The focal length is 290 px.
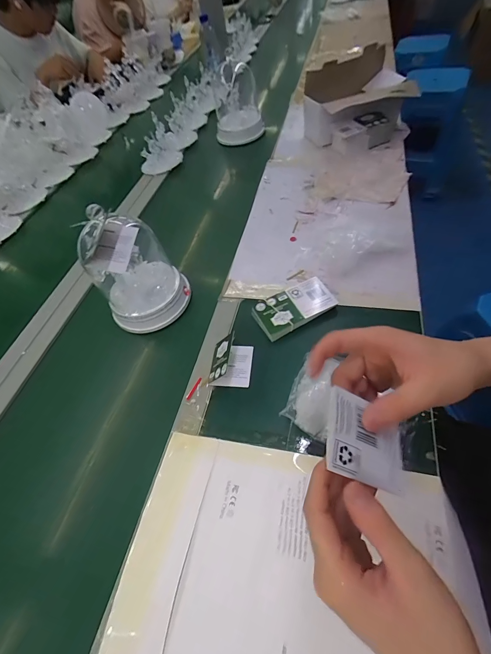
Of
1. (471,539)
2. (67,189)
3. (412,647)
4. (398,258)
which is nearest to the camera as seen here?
(412,647)

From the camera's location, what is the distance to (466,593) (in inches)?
10.87

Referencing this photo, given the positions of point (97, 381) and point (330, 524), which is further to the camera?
point (97, 381)

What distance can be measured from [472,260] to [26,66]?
2.208 meters

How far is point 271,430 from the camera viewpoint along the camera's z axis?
1.293 feet

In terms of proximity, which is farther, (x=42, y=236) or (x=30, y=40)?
(x=30, y=40)

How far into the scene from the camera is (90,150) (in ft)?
3.352

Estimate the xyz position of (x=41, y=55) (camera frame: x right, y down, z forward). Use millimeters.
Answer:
(-792, -1059, 1125)

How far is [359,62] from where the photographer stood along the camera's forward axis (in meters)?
0.728

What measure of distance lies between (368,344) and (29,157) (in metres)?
1.119

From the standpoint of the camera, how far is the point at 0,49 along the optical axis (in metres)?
1.046

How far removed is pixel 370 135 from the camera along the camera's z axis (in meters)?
0.729

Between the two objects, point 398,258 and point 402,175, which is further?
point 402,175

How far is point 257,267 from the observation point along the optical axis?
583 mm

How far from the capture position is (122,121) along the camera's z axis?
44.43 inches

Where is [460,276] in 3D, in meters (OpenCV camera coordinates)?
(1.208, -0.283, 1.623)

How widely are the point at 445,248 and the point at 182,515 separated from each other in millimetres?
1812

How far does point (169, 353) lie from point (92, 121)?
0.978 metres

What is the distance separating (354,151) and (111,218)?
25.50 inches

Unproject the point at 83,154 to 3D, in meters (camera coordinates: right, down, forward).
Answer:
(-0.573, -0.613, 1.025)

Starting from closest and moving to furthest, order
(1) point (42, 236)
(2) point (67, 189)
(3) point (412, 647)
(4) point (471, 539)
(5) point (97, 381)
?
(3) point (412, 647)
(4) point (471, 539)
(5) point (97, 381)
(1) point (42, 236)
(2) point (67, 189)

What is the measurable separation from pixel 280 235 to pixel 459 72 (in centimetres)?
147.8

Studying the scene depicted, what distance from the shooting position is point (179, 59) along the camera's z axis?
147.3 cm
